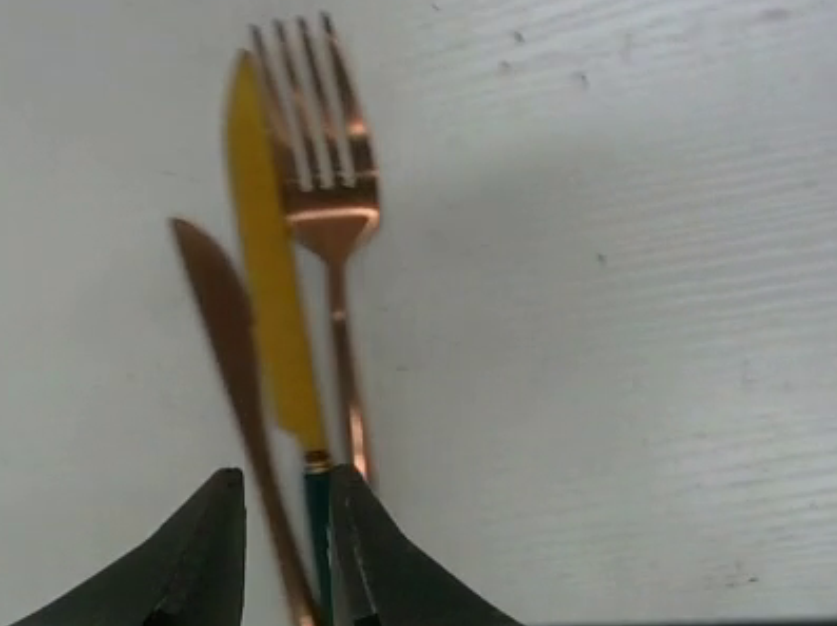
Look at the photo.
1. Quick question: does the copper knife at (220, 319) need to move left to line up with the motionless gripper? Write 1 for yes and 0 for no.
0
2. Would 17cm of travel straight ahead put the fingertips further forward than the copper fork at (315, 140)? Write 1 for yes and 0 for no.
1
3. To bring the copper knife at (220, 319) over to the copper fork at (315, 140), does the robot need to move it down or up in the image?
up
